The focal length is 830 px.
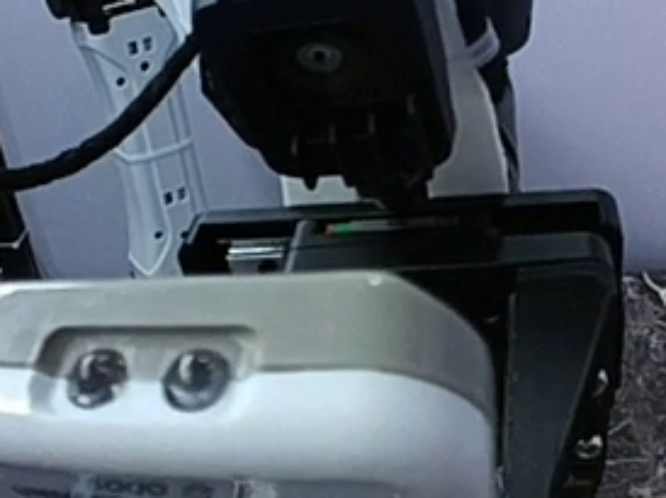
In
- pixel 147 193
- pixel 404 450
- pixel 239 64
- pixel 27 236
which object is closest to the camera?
pixel 404 450

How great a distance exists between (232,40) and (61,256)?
80.3cm

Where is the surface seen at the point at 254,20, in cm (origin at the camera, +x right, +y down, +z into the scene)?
(-1.2, -3.4, 12.0)

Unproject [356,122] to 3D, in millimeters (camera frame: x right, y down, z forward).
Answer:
(4, -21, 138)

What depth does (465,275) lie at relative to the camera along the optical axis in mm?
166

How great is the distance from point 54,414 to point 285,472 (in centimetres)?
1.9

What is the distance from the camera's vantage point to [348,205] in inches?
7.51

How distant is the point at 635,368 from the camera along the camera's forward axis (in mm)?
657

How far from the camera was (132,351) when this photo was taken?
0.063 metres

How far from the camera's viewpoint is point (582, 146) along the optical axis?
778mm

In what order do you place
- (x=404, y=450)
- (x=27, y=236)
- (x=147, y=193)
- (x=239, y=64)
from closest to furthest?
(x=404, y=450) → (x=239, y=64) → (x=147, y=193) → (x=27, y=236)

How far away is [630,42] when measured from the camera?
72.3 centimetres

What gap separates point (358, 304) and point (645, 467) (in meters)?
0.564

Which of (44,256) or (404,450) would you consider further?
(44,256)

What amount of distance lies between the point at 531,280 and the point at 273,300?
10.6 cm

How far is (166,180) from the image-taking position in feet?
1.775

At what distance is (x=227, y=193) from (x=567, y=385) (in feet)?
1.953

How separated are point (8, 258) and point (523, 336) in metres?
0.802

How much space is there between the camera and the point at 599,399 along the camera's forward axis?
0.544 ft

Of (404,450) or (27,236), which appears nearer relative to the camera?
(404,450)

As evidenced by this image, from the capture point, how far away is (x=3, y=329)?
0.066m

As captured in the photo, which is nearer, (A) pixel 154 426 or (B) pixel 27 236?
(A) pixel 154 426

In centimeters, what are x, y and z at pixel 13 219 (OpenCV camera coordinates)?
(-33.9, -2.9, 84.0)
